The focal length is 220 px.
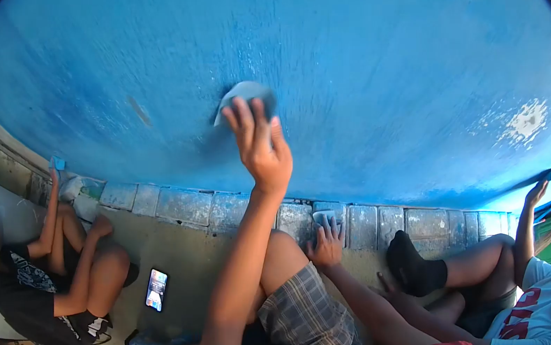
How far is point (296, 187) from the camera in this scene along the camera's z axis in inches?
24.31

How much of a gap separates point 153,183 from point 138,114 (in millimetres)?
426

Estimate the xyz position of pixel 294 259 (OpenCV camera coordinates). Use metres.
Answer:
(0.043, 0.199, 0.464)

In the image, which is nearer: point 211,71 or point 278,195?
point 211,71

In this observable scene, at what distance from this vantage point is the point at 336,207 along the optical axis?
2.088ft

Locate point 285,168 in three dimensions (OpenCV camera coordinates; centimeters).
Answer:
(1.6, -0.6, 32.7)

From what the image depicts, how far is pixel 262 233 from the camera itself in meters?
0.324

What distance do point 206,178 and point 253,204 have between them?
11.89 inches

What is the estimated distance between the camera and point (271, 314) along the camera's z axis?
1.371ft

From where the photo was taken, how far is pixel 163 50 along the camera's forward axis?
0.202m

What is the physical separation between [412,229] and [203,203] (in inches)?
27.86

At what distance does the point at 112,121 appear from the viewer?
0.342m

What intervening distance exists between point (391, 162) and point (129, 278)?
84.9 centimetres

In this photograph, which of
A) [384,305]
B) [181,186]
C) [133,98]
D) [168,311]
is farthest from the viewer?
[181,186]

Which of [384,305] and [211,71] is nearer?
[211,71]

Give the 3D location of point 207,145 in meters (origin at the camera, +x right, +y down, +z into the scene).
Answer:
(-0.135, -0.055, 0.409)

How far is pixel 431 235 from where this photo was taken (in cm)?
58.4

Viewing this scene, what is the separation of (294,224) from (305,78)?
1.558ft

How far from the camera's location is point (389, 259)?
54.9cm

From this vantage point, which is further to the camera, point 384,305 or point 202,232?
point 202,232

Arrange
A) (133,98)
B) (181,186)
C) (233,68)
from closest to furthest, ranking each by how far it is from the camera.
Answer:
(233,68) → (133,98) → (181,186)

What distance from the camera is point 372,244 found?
1.946 ft

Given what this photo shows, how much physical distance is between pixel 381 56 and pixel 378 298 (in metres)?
0.460
